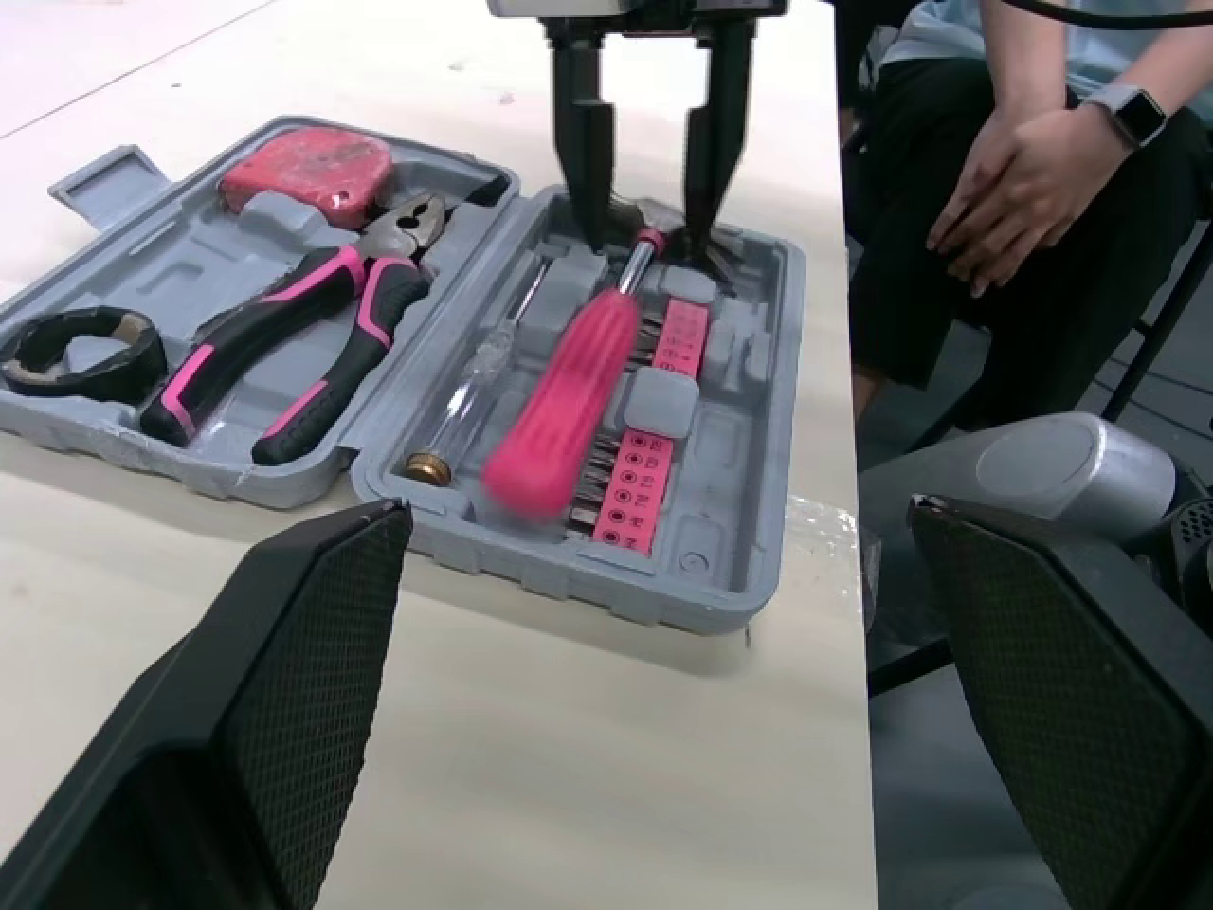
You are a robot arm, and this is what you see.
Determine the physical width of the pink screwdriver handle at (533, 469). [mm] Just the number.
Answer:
23
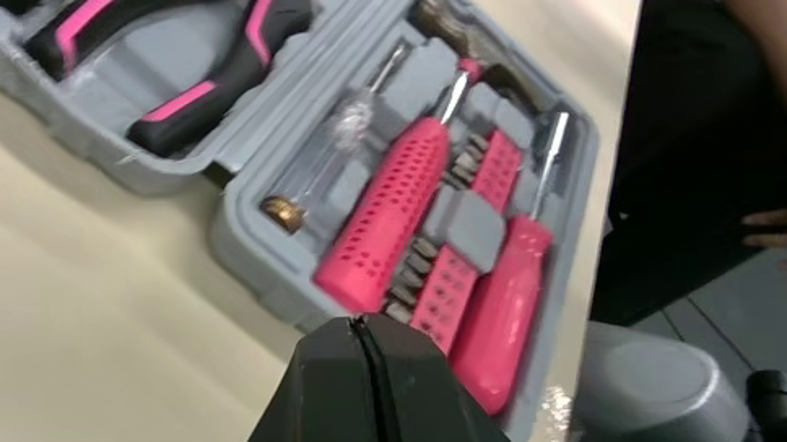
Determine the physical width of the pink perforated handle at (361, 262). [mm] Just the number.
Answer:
21
